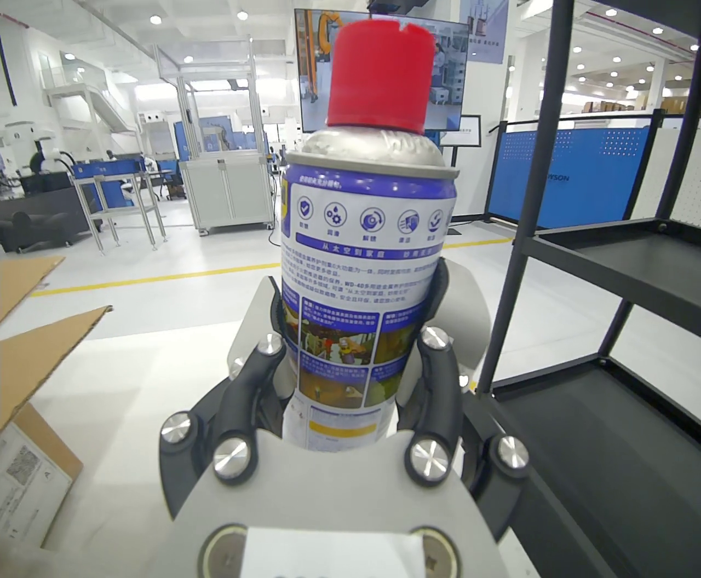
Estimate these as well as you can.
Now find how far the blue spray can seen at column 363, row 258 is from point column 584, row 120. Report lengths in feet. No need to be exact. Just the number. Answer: 10
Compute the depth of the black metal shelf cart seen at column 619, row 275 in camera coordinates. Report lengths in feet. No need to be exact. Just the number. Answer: 1
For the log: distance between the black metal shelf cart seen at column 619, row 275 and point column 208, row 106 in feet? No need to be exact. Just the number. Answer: 15
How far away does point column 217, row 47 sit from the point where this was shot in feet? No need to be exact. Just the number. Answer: 10
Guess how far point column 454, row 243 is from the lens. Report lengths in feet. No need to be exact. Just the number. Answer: 8
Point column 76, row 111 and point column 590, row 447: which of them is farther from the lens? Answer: point column 76, row 111
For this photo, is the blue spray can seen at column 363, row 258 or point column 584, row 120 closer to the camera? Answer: blue spray can seen at column 363, row 258
